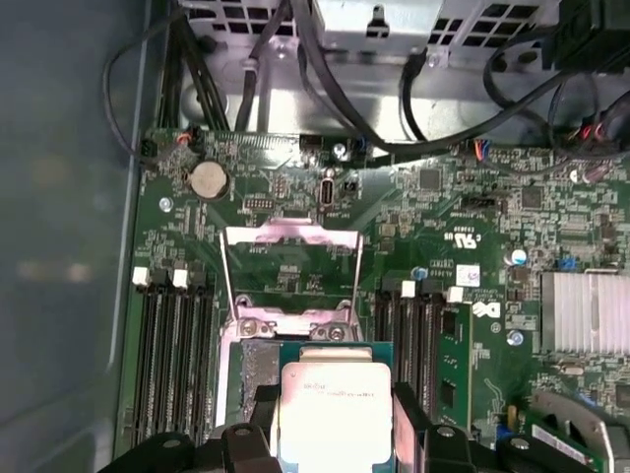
**Question:** Which is further off, the surface at (391, 371) or the surface at (604, 291)?
**Answer:** The surface at (604, 291).

**Question:** Tell me: the surface at (48, 85) or the surface at (519, 287), which is nearer the camera?
**Answer:** The surface at (48, 85) is closer.

**Question:** I'm trying to tell which is farther from the camera, the surface at (588, 67) or the surface at (140, 399).
**Answer:** The surface at (140, 399).

**Question:** Can you measure the surface at (48, 85) to the surface at (391, 371)?
**Answer:** About 0.170 m.

